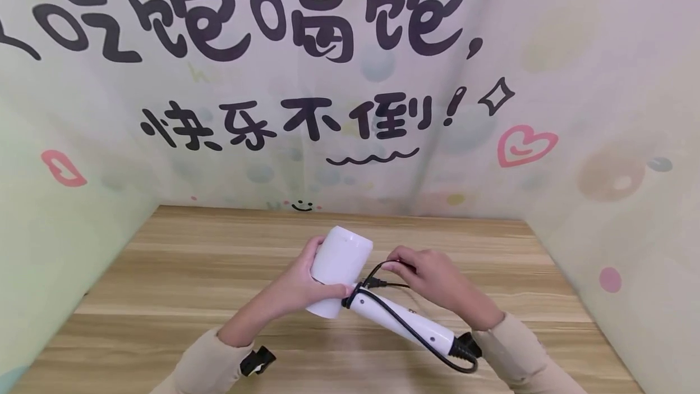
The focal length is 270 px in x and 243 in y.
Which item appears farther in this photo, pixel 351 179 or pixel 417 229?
pixel 417 229

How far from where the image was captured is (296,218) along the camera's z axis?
2.336ft

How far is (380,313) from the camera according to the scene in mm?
318

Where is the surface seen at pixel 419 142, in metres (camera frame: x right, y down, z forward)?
(0.144, -0.126, 0.559)

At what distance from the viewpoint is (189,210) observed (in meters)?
0.696

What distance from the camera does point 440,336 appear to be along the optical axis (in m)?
0.301

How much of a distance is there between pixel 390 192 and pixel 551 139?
1.212 feet

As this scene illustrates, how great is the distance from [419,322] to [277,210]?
510 millimetres

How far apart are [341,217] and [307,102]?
348 mm

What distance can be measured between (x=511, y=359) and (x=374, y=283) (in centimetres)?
30.8

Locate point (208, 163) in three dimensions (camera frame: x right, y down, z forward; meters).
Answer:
(-0.306, -0.079, 0.581)

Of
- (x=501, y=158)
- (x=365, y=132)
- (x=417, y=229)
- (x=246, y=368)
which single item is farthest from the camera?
(x=417, y=229)

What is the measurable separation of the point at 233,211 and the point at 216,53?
425mm

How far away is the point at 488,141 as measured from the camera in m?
0.589

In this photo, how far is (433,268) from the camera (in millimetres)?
334

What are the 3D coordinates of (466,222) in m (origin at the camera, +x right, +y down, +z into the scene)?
(0.330, 0.079, 0.753)

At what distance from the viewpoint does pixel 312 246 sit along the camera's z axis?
35.8 cm

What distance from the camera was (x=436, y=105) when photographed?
0.503m

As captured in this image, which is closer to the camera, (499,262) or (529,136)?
(529,136)

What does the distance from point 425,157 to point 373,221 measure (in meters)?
0.236

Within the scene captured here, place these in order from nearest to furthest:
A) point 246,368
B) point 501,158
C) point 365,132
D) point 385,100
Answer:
point 246,368
point 385,100
point 365,132
point 501,158

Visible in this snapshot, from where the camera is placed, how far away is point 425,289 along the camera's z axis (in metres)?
0.334
